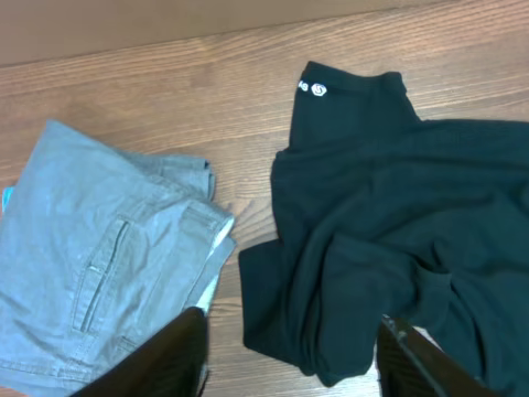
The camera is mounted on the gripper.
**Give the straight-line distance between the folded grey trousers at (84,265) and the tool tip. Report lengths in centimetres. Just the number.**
38.1

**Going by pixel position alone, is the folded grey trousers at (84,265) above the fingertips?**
yes

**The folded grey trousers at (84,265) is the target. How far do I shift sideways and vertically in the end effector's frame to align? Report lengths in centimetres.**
23.3 to the left, then 16.7 down

